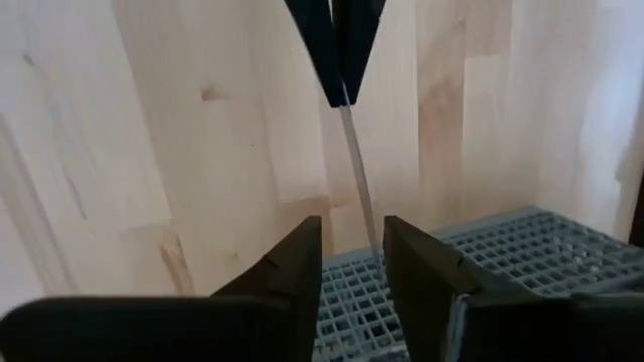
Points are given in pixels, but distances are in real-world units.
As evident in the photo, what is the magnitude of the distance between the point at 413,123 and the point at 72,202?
0.300m

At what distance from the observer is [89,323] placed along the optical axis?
0.114 ft

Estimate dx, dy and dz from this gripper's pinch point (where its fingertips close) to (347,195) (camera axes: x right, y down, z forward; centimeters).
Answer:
(1.5, -0.3, 20.7)

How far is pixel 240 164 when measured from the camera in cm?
28.5

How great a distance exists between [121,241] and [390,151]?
9.99 inches

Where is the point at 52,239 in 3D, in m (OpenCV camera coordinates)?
(-0.221, 0.050, 0.270)

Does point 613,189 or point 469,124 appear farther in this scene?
point 613,189

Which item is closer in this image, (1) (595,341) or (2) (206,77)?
(1) (595,341)

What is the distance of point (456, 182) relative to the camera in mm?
338

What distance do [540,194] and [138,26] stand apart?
421 millimetres

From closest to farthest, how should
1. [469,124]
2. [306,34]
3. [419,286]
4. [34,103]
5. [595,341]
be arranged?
[595,341] < [419,286] < [306,34] < [34,103] < [469,124]

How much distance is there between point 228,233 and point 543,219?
311 mm

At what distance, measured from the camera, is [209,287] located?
1.025 ft

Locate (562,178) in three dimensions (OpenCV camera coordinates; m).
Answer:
(0.272, 0.000, 0.366)

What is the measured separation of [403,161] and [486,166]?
0.095 meters

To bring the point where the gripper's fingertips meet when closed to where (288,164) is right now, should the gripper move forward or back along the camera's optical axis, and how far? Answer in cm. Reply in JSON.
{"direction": "forward", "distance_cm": 18.5}

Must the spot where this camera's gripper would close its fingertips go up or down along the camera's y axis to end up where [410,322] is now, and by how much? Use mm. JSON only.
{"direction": "down", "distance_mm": 18}

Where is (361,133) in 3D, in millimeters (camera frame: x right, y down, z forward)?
(37, -42, 300)

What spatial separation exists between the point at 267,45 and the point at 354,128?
0.102 m

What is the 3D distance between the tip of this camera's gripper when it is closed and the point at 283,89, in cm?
19.4

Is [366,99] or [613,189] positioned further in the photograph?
[613,189]

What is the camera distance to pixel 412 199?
0.332 m

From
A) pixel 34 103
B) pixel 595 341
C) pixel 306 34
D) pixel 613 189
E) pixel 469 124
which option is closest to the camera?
pixel 595 341

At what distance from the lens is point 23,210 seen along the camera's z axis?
258mm

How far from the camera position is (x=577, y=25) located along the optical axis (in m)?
0.315

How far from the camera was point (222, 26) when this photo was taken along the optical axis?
0.251m

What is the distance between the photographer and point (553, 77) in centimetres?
32.6
